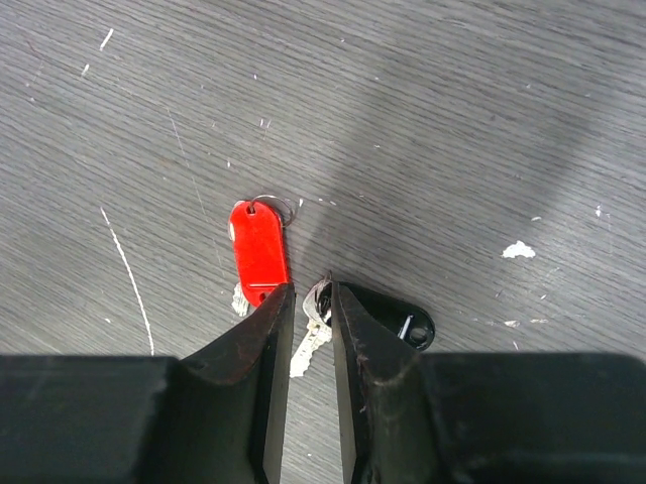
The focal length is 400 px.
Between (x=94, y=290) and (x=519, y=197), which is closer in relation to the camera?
(x=519, y=197)

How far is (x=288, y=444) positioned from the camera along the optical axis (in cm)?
19.3

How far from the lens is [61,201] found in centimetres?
19.4

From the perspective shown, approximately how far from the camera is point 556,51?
12.1 cm

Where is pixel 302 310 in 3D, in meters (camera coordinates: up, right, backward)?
(-0.027, -0.007, -0.172)

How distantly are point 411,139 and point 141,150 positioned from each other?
115 mm

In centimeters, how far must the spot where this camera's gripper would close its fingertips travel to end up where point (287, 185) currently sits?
4.4

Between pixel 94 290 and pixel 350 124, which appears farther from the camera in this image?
pixel 94 290

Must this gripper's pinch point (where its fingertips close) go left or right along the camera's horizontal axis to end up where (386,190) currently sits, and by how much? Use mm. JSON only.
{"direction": "right", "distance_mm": 28}

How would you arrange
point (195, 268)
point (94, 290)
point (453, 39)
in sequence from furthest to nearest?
point (94, 290)
point (195, 268)
point (453, 39)

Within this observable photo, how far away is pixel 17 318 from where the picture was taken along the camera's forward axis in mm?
228

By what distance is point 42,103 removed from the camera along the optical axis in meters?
0.182

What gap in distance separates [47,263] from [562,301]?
0.241 meters

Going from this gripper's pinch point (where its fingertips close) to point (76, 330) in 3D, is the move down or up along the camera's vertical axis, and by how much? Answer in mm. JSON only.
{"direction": "down", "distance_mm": 28}

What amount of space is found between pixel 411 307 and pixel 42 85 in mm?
191

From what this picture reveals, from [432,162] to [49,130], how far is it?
0.572ft

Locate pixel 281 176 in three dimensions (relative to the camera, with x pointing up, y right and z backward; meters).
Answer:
(0.028, -0.014, -0.158)

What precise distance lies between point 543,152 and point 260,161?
10.2cm

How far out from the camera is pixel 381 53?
0.446 ft

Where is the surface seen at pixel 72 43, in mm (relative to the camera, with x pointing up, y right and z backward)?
(87, -106, -169)

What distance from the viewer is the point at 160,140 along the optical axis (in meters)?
0.169

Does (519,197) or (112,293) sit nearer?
(519,197)

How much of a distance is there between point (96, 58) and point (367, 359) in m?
0.172

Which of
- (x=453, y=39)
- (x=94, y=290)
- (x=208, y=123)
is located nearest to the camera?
(x=453, y=39)

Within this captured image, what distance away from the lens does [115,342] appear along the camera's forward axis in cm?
20.9

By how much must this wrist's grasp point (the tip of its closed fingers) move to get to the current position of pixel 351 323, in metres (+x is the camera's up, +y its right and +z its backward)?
(-0.002, 0.011, 0.047)

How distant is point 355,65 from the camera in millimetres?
139
